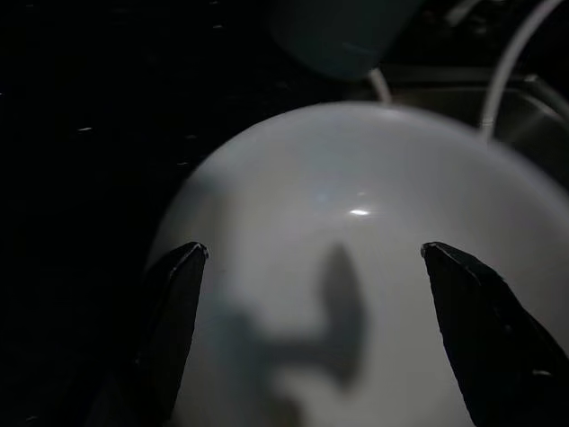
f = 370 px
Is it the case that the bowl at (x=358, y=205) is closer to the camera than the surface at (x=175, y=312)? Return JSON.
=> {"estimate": false}
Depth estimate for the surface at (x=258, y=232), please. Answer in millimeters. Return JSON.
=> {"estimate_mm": 149}
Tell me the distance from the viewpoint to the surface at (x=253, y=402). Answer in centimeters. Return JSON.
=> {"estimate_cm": 12.0}
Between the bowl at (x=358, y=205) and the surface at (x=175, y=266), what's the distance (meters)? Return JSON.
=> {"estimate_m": 0.105}
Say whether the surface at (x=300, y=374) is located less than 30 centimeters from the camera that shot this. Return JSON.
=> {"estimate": true}
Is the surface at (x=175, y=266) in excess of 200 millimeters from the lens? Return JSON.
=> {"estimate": false}
